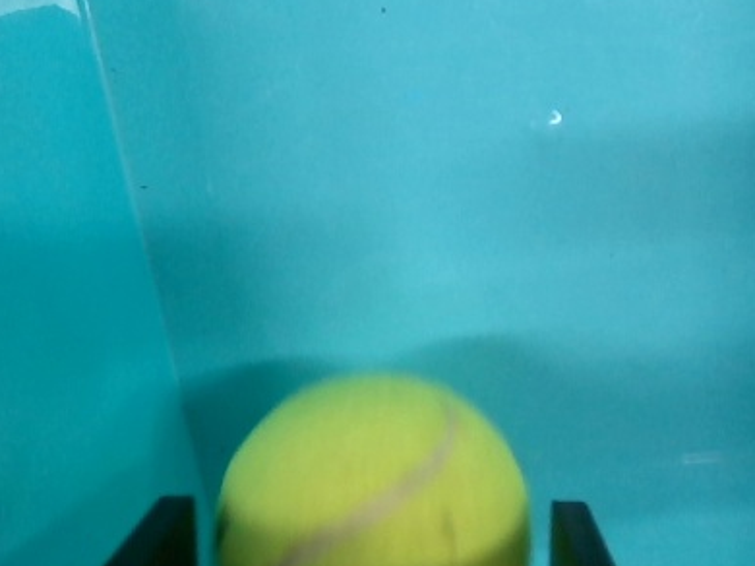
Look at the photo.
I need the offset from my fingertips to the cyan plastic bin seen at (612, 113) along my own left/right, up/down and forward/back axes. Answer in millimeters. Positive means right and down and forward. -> [+59, -93, +39]
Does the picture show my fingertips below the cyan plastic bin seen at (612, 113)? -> yes
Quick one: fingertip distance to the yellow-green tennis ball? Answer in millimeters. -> 14
